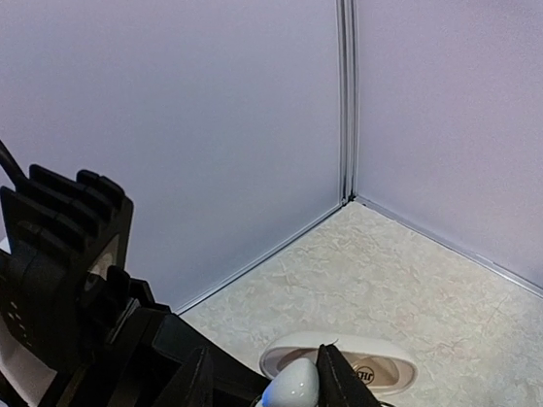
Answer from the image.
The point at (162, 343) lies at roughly 4.6 inches from the camera.
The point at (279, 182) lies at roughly 26.6 inches from the camera.
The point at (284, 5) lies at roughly 20.2 inches from the camera.
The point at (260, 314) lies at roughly 22.2 inches from the camera.
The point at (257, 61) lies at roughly 20.8 inches from the camera.
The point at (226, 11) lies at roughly 17.8 inches from the camera.
